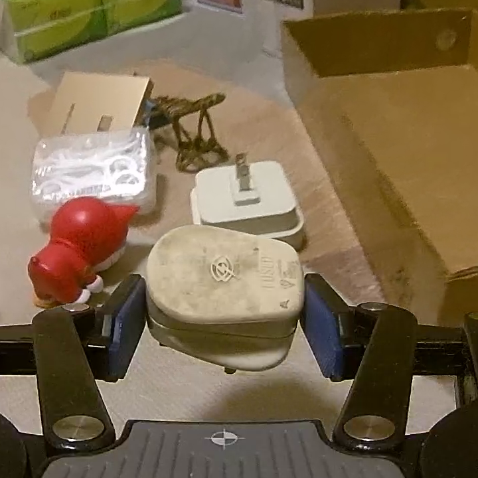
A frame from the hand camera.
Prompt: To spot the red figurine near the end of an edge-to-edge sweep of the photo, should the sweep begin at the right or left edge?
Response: right

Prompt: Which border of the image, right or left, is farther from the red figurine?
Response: right

